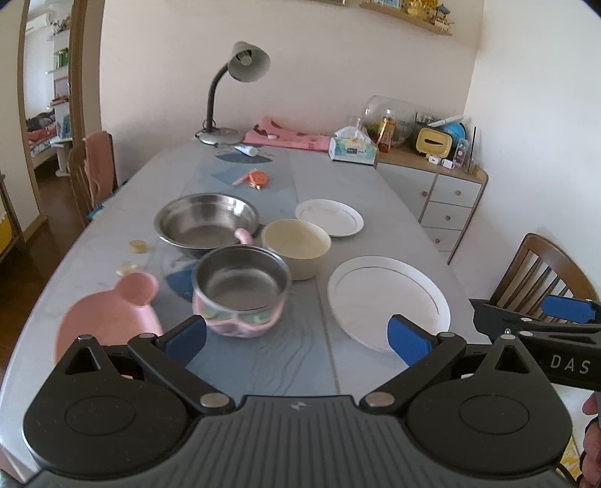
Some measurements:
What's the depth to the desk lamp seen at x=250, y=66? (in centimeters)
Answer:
78.9
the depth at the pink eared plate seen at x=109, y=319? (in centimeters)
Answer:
32.6
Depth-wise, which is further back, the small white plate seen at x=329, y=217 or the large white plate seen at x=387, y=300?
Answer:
small white plate
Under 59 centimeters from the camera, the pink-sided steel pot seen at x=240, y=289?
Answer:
yes
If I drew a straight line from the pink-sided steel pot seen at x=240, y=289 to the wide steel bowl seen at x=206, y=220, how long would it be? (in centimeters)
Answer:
22.0
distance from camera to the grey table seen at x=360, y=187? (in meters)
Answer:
0.817
